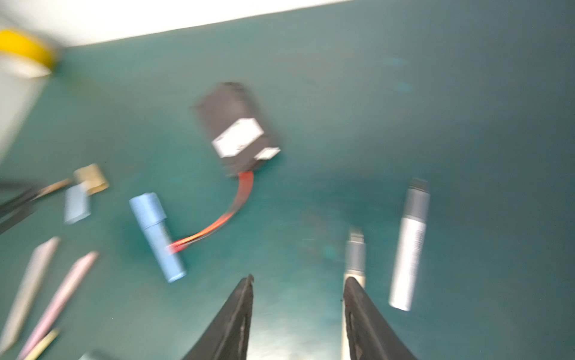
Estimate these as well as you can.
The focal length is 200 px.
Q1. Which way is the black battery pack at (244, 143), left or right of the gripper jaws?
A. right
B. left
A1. B

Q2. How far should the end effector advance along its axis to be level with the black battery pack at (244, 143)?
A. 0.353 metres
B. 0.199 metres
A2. B

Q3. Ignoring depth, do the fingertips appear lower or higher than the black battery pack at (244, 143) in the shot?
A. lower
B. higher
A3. A

